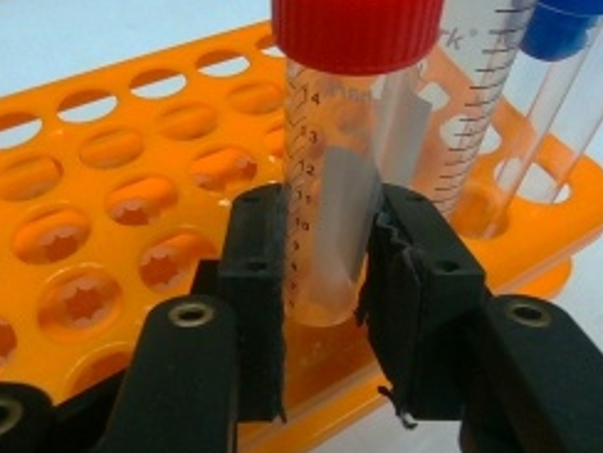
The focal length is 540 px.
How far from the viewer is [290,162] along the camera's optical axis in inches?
2.85

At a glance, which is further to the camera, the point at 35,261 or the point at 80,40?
the point at 80,40

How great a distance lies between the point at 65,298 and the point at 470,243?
0.305ft

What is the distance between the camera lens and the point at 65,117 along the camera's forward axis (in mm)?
158

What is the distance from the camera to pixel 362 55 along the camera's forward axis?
5.3 centimetres

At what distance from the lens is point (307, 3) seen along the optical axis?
0.169 ft

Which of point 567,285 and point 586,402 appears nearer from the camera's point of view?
point 586,402

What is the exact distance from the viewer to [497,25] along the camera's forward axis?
0.074m

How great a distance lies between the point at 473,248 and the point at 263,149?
60 millimetres

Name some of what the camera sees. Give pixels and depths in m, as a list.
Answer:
- orange rack [3,241]: 0.122 m

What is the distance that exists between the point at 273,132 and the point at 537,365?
4.17 inches

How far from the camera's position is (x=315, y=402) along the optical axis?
91 mm

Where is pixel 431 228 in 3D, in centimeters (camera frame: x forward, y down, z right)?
(8.2, 0.0, 1.9)

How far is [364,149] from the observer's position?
0.216ft

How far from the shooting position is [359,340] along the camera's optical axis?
0.095 m

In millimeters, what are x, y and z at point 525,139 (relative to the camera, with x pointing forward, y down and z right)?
(109, -17, 45)

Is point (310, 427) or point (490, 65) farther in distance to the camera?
point (310, 427)

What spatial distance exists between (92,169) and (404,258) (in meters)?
0.095
